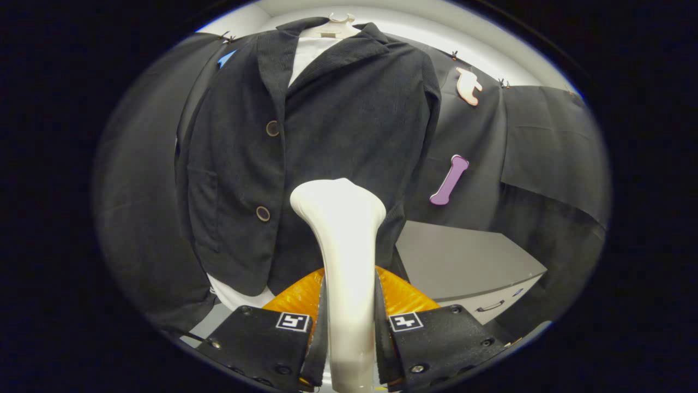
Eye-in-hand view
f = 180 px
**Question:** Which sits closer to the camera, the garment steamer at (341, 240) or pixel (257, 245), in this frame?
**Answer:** the garment steamer at (341, 240)

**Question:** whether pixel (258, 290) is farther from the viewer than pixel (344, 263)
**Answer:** yes

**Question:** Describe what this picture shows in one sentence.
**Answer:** A gripper holds a white handheld tool with a flared head in front of a dark jacket on a hanger, with black cloth and a grey cabinet around it.

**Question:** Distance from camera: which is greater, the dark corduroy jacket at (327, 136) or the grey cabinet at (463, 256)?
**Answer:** the grey cabinet

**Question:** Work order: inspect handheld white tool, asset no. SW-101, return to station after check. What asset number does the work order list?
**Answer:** SW-101

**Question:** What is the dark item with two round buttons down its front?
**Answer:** It is a dark jacket hanging on a hanger.

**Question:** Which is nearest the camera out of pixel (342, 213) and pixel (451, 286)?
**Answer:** pixel (342, 213)

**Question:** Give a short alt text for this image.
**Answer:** Gripper holding white tool before hanging jacket

